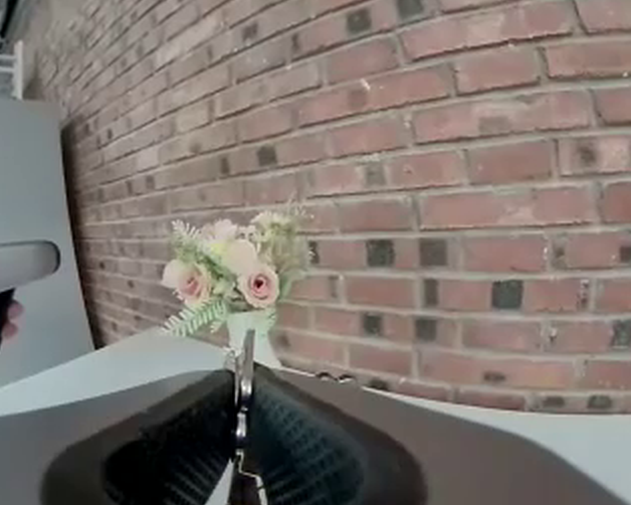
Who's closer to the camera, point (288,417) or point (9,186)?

The nearer one is point (288,417).

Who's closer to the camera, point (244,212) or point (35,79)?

The nearer one is point (244,212).

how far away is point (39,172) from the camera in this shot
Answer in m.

Roughly 0.711 m.

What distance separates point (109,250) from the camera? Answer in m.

0.856 m, roughly.

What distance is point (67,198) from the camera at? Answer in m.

0.946 m or so.

